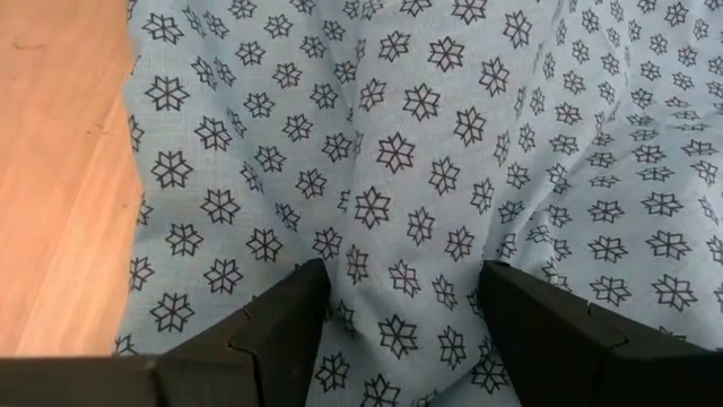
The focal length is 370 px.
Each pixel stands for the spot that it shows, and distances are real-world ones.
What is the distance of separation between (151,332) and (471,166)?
9.6 cm

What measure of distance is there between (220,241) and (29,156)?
58mm

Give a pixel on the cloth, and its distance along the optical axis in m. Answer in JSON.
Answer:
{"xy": [429, 170], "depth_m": 0.101}

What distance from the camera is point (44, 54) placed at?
0.350 feet

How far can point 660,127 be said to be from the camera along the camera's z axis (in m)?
0.135

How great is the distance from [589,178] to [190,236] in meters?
0.132

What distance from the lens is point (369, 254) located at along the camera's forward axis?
98 mm

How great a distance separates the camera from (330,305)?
0.331ft

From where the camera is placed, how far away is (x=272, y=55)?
0.126m

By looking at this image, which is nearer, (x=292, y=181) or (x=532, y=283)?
(x=532, y=283)

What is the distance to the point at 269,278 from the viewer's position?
0.106 meters

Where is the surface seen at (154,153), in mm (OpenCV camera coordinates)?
(-60, -15, 103)

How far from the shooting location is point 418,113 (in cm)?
10.0

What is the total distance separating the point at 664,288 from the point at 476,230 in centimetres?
5.8

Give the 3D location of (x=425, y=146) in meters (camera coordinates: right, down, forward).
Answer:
(0.017, -0.017, 0.100)

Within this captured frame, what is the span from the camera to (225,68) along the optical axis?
12.2 centimetres

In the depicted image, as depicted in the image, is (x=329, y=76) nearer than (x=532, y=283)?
No
